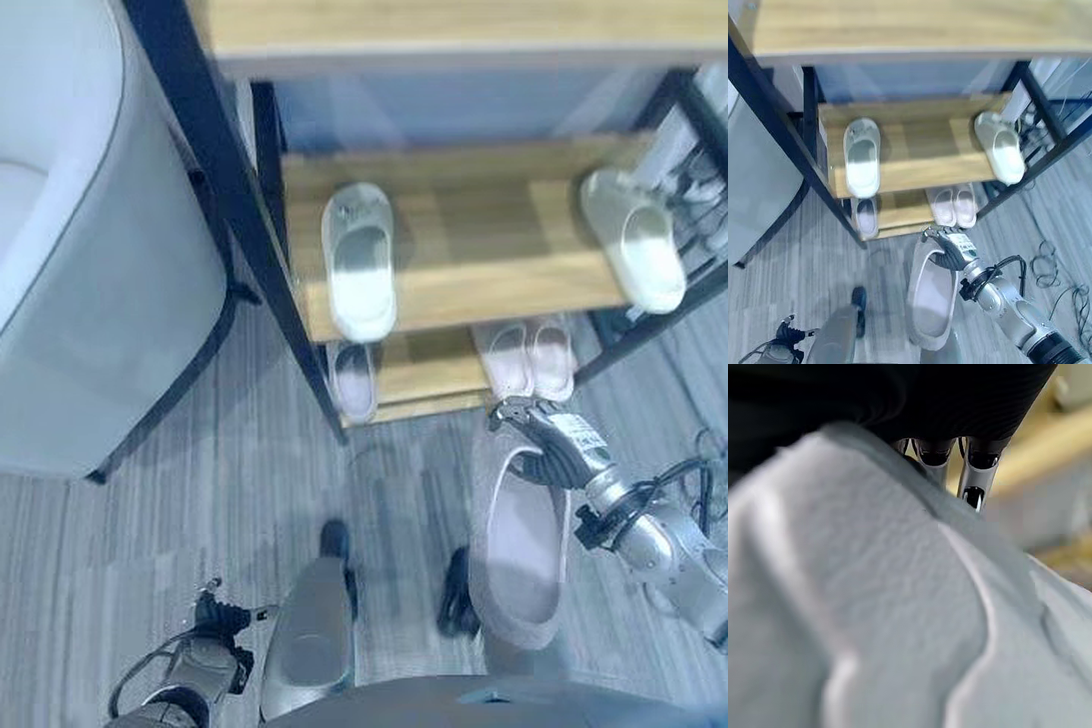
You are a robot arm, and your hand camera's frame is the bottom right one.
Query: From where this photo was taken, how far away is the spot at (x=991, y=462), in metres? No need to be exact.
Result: Somewhere near 0.11 m.
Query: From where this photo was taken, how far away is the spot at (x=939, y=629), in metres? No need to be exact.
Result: Somewhere near 0.06 m.
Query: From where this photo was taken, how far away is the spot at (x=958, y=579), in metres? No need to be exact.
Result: Somewhere near 0.07 m.
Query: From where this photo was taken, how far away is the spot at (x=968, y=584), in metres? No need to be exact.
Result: Somewhere near 0.08 m.
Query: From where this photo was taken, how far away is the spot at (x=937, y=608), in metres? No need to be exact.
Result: Somewhere near 0.07 m.
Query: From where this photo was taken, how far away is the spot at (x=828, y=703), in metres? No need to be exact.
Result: Somewhere near 0.05 m.
